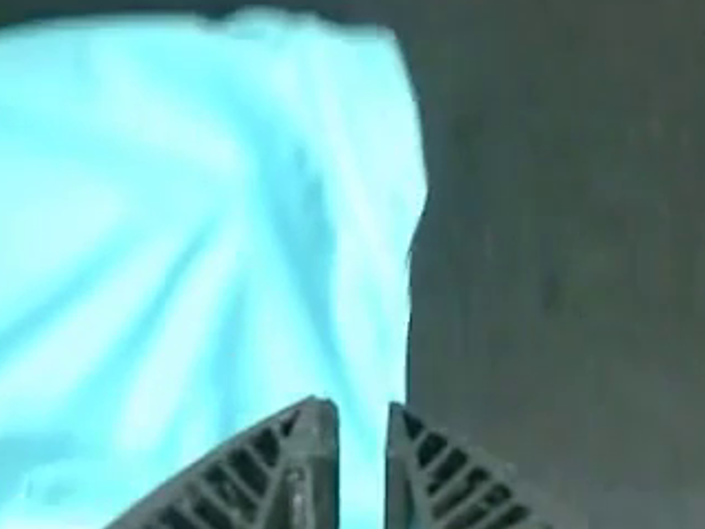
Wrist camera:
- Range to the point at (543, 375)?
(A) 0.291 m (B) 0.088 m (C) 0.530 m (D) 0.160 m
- A
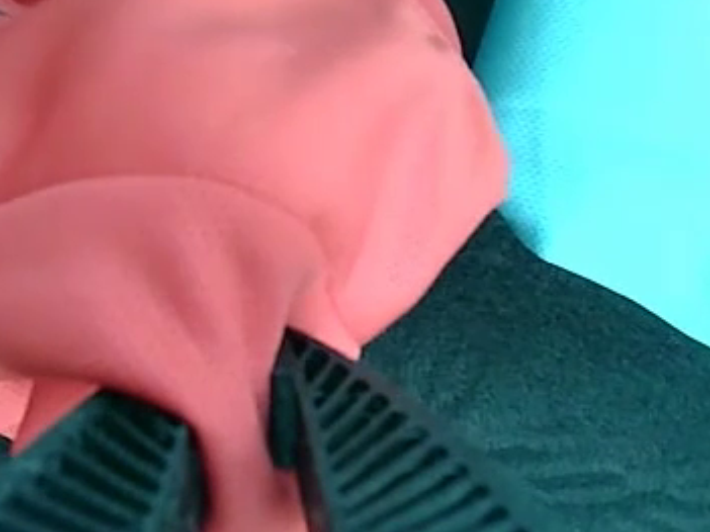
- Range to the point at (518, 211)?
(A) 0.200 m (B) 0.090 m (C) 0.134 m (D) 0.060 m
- A
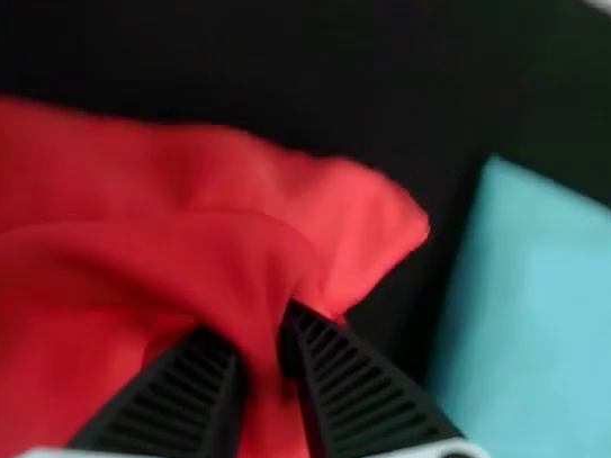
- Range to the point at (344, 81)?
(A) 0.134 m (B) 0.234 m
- B
